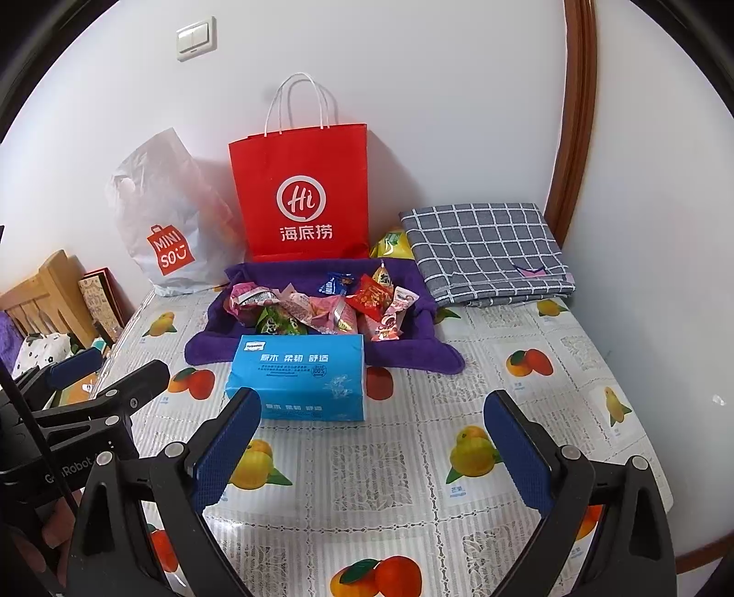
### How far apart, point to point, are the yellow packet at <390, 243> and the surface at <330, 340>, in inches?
10.8 in

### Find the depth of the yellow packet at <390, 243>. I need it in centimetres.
53.0 cm

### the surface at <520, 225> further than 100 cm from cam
nope

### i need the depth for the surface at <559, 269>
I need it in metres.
0.499 m

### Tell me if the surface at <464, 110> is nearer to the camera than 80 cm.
yep

